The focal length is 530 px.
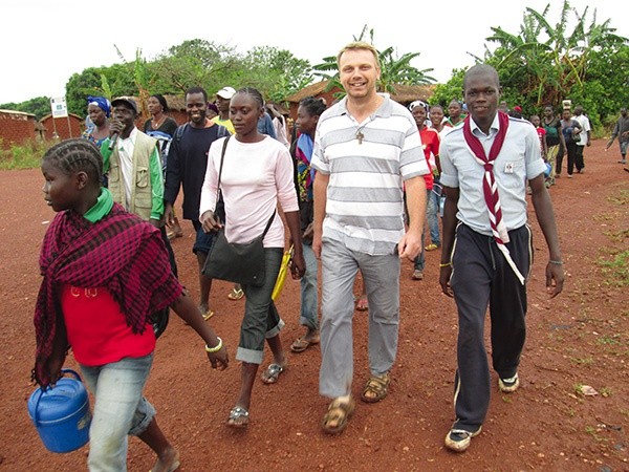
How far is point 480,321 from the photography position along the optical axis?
292 cm

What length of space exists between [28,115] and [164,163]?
2605 cm

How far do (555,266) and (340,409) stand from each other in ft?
4.93

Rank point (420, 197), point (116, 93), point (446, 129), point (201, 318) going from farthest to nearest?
point (116, 93) > point (446, 129) > point (420, 197) > point (201, 318)

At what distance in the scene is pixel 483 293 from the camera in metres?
2.99

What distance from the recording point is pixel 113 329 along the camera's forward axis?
7.52ft

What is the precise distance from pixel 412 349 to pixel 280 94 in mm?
33535

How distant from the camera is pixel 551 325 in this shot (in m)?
4.61

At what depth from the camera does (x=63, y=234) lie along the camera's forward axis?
2.24m

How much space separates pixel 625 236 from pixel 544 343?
4.14 metres

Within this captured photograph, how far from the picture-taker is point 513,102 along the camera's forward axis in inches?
842

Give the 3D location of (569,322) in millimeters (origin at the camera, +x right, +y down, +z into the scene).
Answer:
(2242, 760, 4676)

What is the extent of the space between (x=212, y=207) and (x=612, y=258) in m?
5.21

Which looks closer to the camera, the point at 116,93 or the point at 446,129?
the point at 446,129

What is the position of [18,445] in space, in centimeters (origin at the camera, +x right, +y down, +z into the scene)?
(-183, 129, 329)

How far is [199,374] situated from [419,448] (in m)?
1.77

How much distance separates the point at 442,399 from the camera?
3494 mm

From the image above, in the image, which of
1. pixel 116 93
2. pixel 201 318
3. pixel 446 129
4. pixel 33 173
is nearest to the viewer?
pixel 201 318

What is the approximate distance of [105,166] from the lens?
4488 mm

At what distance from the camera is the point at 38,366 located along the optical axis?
2346 mm

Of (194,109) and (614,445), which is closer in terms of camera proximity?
(614,445)

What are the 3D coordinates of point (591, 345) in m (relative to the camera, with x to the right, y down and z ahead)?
(2.18, 0.86, 4.19)
